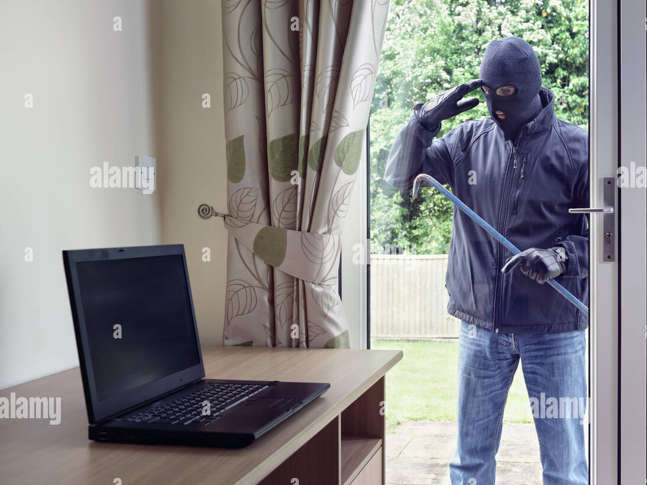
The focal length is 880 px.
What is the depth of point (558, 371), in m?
2.223
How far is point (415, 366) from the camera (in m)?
2.311
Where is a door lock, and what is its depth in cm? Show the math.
Pixel: (607, 217)
Edges: (604, 177), (608, 262)
Size in pixels = sqrt((608 - 604)**2 + (262 - 177)**2) = 85 px
Real size ~ 21.2 cm
Distance from the camera = focal length * real size / size in pixels = 880 * 21.2 / 85 = 219.5 cm
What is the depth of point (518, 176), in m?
2.187
